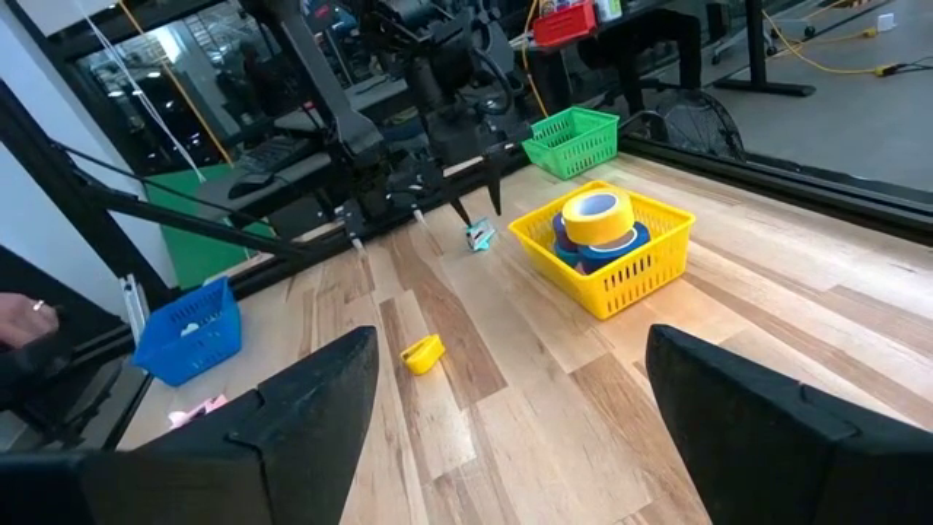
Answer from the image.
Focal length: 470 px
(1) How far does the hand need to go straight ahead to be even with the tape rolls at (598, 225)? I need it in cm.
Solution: 28.8 centimeters.
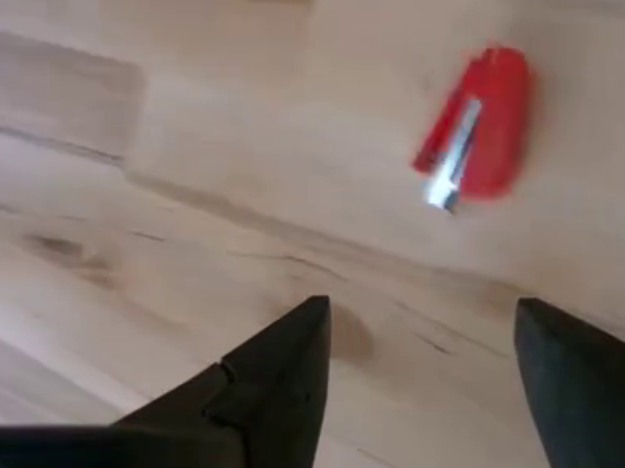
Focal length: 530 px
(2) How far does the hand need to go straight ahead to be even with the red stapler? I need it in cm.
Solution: 4.4 centimeters.
